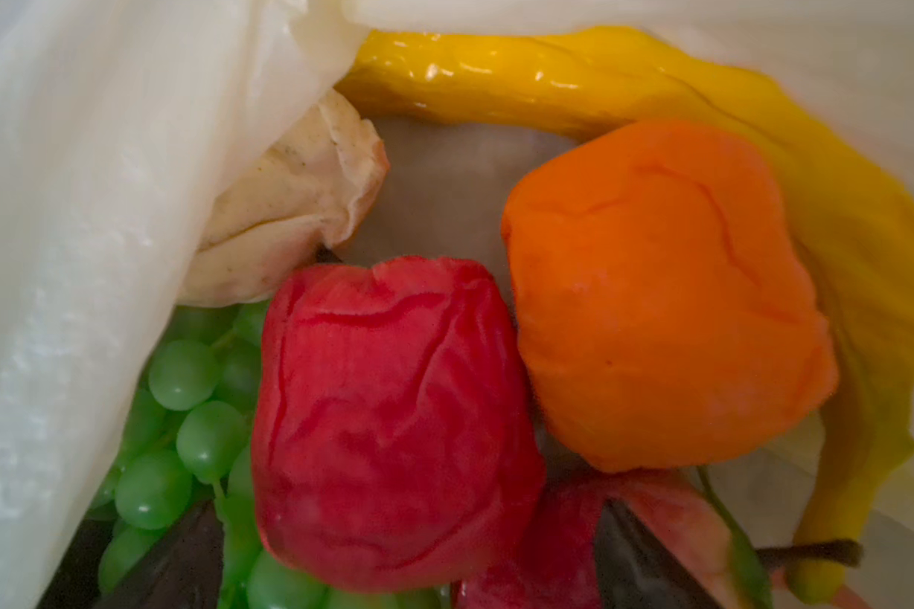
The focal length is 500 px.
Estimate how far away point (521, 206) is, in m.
0.094
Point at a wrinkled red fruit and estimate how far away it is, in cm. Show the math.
Position in the image: (400, 474)
Edges: (253, 437), (527, 413)
Apparent span = √((527 - 253)² + (437 - 413)²) = 275 px
Physical span ≈ 5.4 cm
Distance from the camera = focal length × physical span / apparent span = 500 × 5.4 / 275 = 9.8 cm
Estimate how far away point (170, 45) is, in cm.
6.4
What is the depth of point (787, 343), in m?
0.082
